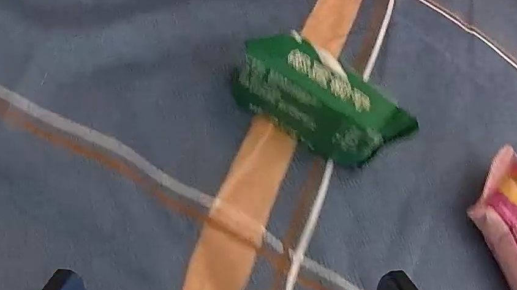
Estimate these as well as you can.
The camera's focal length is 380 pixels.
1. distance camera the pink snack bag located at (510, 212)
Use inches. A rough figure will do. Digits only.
6
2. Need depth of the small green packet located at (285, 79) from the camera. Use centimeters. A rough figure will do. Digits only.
15
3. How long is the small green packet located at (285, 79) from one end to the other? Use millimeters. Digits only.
69
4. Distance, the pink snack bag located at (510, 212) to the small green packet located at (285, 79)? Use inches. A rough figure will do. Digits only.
6
